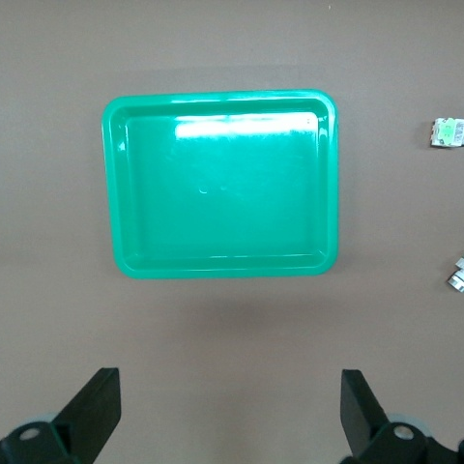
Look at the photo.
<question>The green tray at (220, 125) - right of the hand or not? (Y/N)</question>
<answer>N</answer>
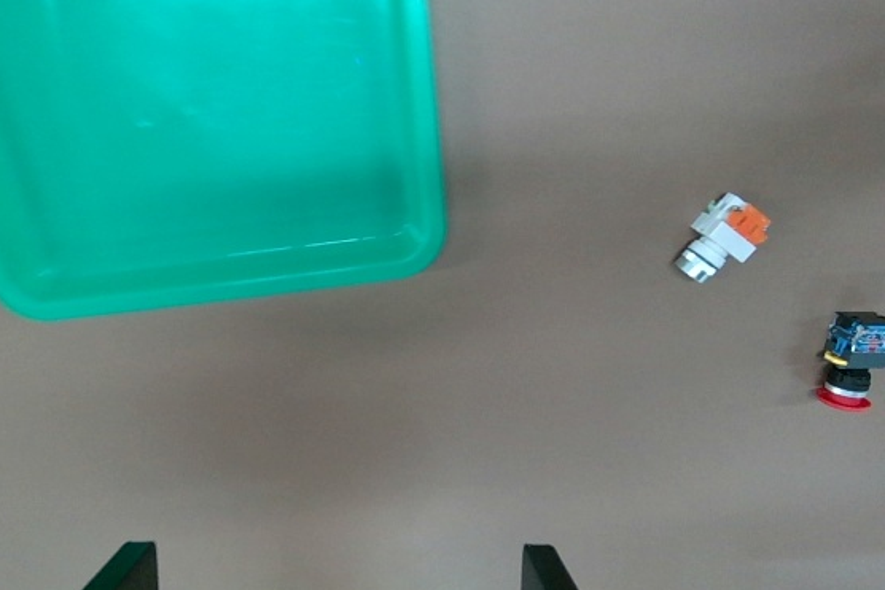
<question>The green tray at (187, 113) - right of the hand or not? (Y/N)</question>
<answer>N</answer>
